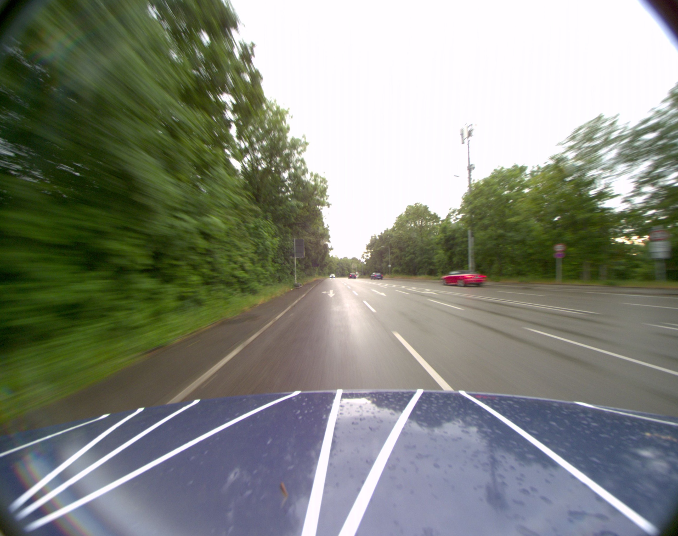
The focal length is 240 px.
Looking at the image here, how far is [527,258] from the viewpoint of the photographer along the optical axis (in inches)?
817

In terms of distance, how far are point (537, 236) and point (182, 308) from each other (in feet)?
79.8

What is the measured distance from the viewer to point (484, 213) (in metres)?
22.4

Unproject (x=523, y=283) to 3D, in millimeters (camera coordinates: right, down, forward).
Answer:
(15380, 1083, 20003)

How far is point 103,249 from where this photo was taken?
3.92 m

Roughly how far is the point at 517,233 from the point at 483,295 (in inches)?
598

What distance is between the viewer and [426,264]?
40.3 metres

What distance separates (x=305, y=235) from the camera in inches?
1087

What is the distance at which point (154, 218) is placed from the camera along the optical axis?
4.18 meters

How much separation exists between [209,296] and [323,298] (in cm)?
705

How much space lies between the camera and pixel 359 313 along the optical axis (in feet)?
29.5

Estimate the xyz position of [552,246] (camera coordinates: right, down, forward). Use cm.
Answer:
(1679, -189, 1883)

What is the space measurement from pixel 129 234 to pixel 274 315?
4.88 metres

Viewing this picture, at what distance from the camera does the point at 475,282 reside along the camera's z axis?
18.1 meters

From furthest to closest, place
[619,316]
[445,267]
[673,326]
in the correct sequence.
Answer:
[445,267], [619,316], [673,326]

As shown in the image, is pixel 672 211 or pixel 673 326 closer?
pixel 673 326

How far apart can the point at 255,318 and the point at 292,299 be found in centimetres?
485

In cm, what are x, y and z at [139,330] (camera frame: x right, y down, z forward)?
(-366, 109, 433)

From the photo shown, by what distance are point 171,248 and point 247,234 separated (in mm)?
8424

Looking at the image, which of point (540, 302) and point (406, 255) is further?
point (406, 255)

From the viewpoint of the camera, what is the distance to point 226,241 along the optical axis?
8.61 m

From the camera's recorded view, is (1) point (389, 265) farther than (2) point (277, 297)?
Yes

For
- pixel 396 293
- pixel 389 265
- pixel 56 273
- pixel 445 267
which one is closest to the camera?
pixel 56 273
